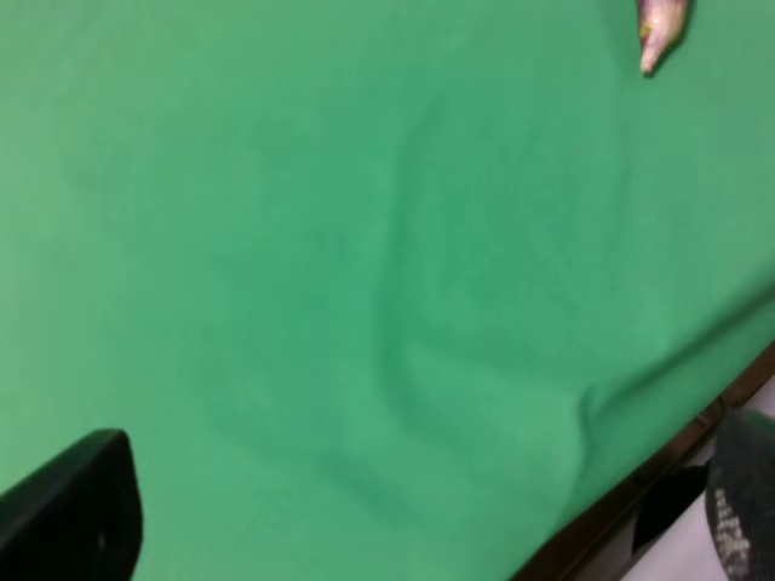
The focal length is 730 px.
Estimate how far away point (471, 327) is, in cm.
38.6
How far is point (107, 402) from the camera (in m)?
0.371
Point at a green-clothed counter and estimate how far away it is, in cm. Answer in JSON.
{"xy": [304, 242], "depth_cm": 40.8}
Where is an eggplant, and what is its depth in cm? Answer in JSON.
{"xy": [660, 29], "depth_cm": 42.1}
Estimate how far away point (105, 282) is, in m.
0.399
